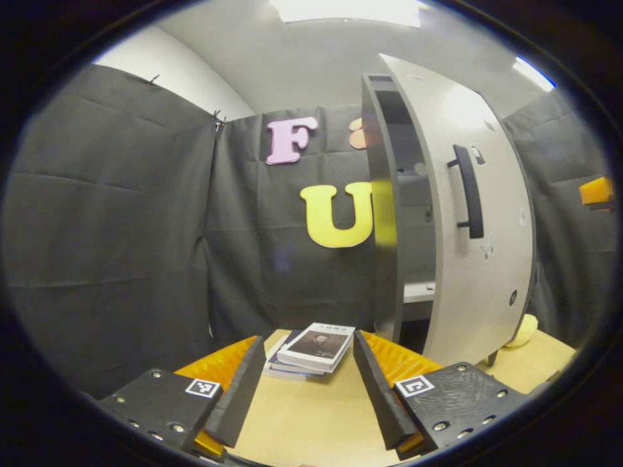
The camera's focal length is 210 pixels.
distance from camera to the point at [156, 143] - 12.1 in
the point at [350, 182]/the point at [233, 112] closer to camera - The point at [350, 182]
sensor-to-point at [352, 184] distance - 15.2 in
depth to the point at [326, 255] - 15.2 in
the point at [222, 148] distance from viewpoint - 17.7 in
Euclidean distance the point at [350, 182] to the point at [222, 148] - 13.1 in
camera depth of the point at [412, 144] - 11.0 in
